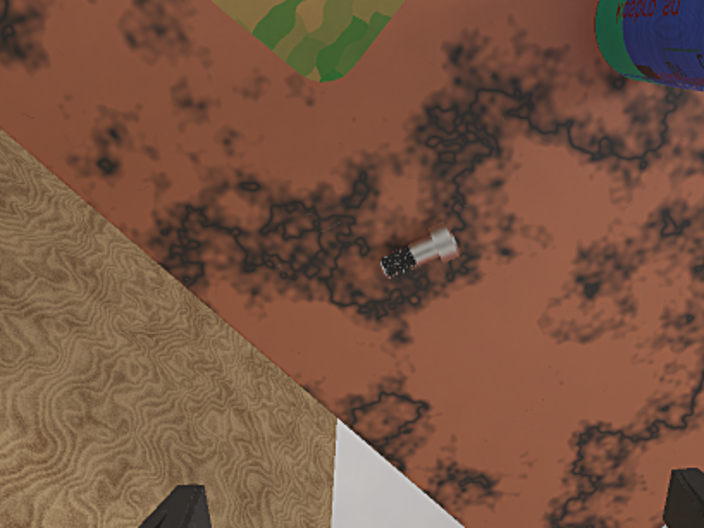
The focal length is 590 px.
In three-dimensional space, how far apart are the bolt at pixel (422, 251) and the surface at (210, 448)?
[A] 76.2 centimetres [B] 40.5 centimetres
B

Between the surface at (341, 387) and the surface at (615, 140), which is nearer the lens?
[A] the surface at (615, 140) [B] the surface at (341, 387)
A

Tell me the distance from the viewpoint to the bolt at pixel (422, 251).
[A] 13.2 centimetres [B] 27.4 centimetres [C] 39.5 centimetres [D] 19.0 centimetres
B

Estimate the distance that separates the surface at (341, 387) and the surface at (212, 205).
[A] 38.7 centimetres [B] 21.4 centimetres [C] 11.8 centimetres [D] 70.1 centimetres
C

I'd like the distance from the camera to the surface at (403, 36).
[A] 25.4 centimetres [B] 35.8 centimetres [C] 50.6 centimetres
A

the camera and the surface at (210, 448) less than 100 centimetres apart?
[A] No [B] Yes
B

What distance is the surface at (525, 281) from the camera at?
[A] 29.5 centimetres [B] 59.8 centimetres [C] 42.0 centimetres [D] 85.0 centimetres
A

